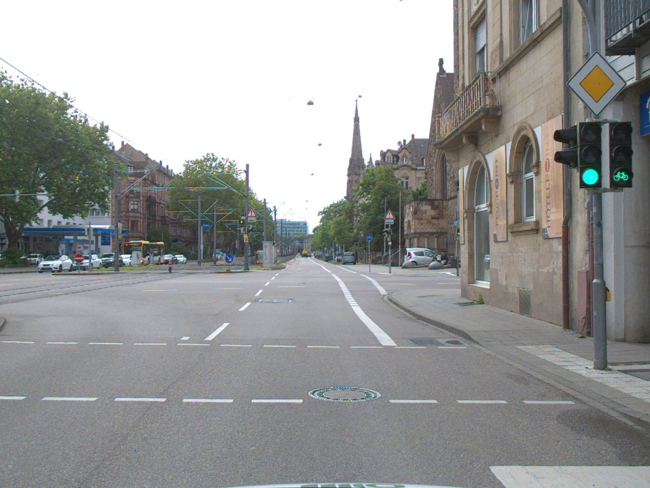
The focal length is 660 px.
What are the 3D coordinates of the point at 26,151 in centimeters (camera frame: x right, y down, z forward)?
(-2942, -867, 6420)

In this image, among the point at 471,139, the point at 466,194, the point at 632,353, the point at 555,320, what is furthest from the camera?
the point at 466,194

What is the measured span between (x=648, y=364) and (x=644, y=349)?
123 centimetres

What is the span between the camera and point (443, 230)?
2790 inches

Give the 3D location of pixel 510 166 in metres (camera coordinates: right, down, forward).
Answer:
(4.36, -1.73, 15.45)

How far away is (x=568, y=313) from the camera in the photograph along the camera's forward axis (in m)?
12.1

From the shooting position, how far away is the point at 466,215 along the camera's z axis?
773 inches

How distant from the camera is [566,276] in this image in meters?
12.3

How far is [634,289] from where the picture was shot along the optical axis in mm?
10707

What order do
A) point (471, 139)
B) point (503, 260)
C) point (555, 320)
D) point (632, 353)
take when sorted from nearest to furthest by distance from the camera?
1. point (632, 353)
2. point (555, 320)
3. point (503, 260)
4. point (471, 139)

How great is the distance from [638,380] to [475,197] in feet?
39.9

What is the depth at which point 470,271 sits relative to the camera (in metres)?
19.6

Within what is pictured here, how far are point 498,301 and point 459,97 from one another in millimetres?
5758

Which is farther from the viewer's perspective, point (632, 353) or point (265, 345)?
point (265, 345)

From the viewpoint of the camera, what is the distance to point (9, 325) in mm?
13022

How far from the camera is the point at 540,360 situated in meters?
9.24

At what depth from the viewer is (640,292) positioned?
1065 centimetres

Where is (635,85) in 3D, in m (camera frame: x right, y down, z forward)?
(5.04, -2.45, 10.71)

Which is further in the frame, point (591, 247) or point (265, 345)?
point (591, 247)

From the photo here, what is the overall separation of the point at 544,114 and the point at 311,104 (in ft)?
76.0

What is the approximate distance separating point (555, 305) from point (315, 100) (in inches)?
975

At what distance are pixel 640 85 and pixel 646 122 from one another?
0.62 m

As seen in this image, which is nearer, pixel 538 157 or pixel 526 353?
pixel 526 353
